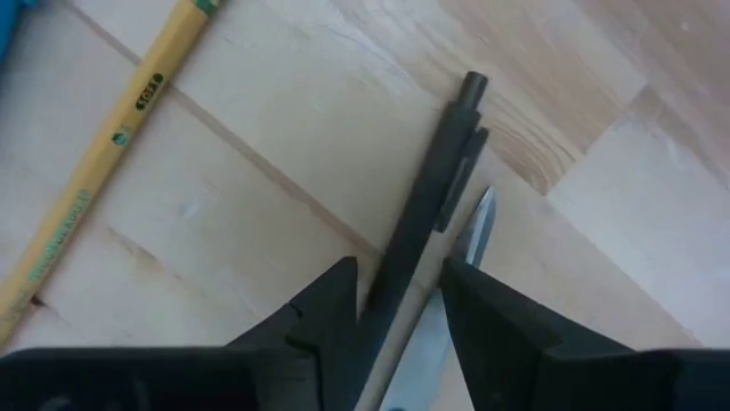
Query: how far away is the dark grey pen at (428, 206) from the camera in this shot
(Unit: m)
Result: 0.109 metres.
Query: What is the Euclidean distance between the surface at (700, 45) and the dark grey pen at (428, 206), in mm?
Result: 92 millimetres.
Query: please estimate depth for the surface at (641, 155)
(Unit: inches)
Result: 4.4 inches.
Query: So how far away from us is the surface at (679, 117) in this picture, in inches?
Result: 4.4 inches.
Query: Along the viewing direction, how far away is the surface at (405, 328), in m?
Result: 0.121 metres.
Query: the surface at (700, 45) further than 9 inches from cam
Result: No.
